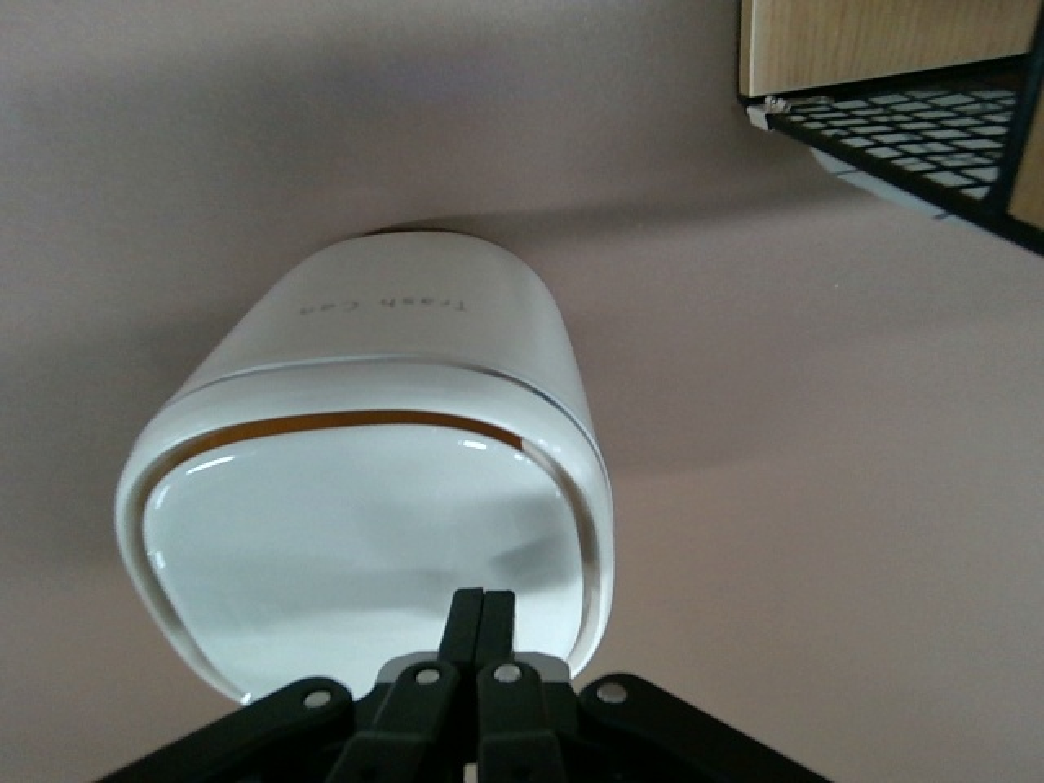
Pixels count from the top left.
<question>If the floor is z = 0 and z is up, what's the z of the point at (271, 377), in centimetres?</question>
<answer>Approx. 12 cm.</answer>
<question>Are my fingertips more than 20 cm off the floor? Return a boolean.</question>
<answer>False.</answer>
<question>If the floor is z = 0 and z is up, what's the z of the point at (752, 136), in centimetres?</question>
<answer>Approx. 0 cm.</answer>
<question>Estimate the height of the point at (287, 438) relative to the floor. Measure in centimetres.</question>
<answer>Approx. 14 cm.</answer>
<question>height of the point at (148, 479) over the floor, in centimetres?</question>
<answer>Approx. 13 cm.</answer>
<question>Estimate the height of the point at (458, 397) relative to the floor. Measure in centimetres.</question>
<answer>Approx. 13 cm.</answer>
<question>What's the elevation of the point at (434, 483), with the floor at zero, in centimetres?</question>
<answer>Approx. 14 cm.</answer>
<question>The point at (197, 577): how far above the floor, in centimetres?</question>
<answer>Approx. 14 cm.</answer>
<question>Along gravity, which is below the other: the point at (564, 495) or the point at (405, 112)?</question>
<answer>The point at (405, 112).</answer>
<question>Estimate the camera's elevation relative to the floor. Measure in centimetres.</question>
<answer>Approx. 25 cm.</answer>
